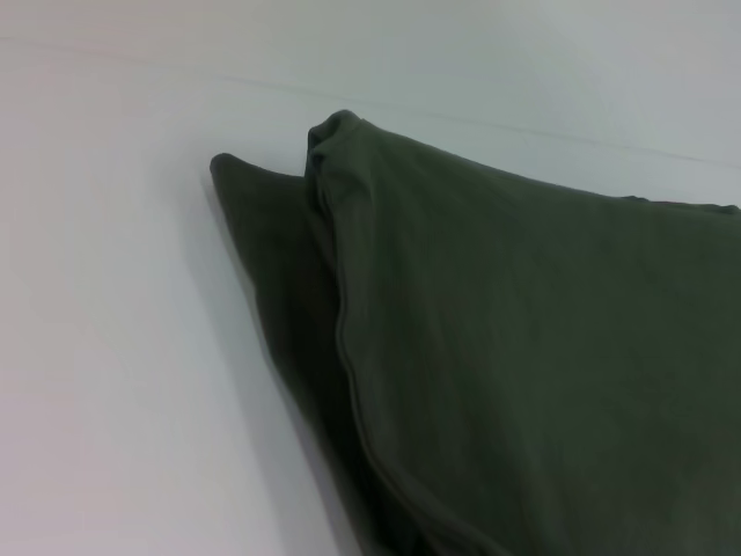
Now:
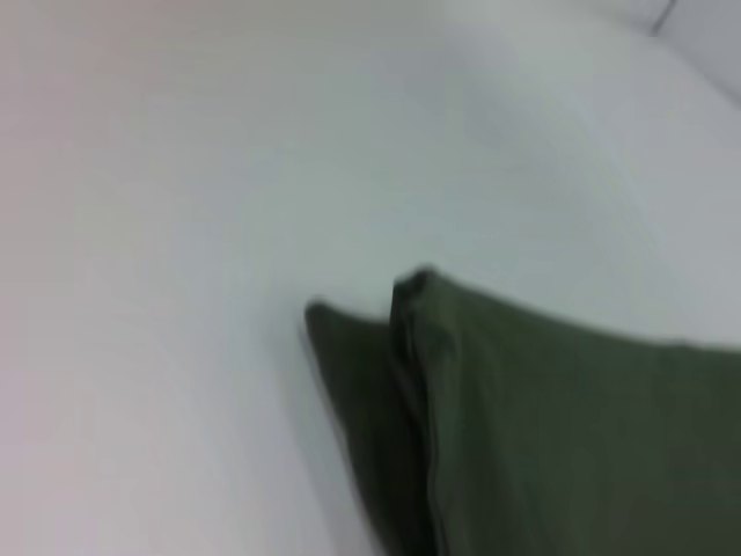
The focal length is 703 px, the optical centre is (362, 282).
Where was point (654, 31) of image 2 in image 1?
out of view
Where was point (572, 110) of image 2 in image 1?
[574, 17]
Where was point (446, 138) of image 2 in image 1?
[420, 57]
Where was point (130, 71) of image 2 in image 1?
out of view
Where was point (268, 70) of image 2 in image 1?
out of view
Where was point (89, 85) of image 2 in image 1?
out of view
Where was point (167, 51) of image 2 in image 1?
out of view
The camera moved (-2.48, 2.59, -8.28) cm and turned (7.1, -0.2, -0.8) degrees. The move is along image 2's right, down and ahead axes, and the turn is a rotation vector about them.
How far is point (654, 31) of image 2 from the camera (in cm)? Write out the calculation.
Match in image 1: out of view, so can't triangulate
Depth by eye: about 121.6 cm
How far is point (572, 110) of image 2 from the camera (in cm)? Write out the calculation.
Match in image 1: (574, 17)
Lens distortion: small
Without the rotation = (574, 17) rotated by (-7.1, 0.2, 0.8) degrees = (572, 115)
Disparity in y = 115 - 110 = 5 px, too small to triangulate
Depth by eye: about 73.4 cm
